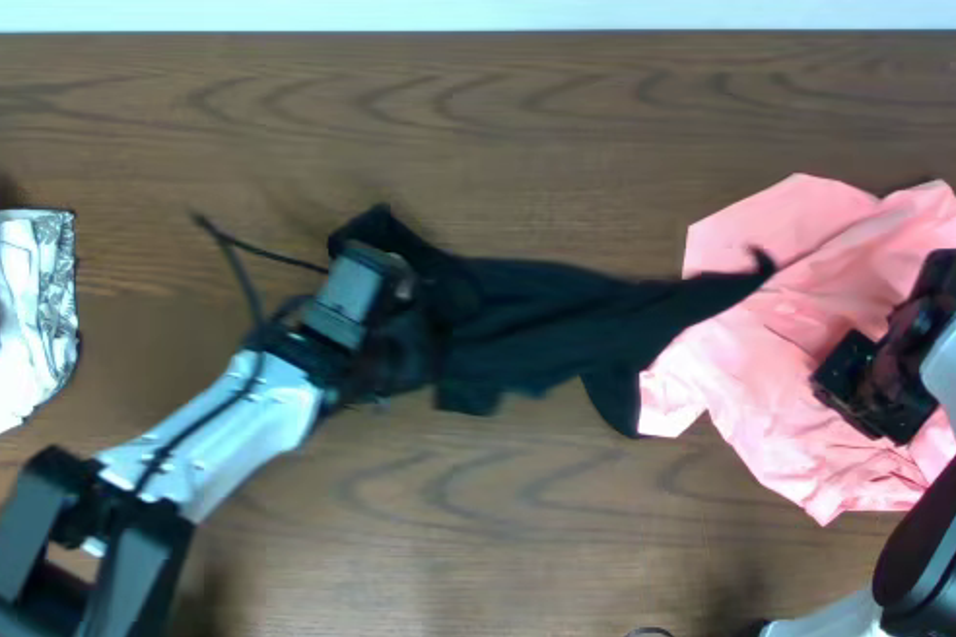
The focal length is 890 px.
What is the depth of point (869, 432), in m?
0.83
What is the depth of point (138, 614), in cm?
43.7
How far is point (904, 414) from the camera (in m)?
0.81
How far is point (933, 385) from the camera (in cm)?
62.7
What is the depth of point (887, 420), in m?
0.81
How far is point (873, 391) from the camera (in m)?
0.77
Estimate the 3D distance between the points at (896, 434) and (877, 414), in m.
0.03
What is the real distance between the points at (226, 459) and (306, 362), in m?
0.13
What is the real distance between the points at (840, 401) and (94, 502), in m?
0.67
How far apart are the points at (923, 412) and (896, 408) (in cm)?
5.8
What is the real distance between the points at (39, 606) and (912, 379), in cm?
66.4
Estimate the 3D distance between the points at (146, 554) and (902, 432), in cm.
69.2
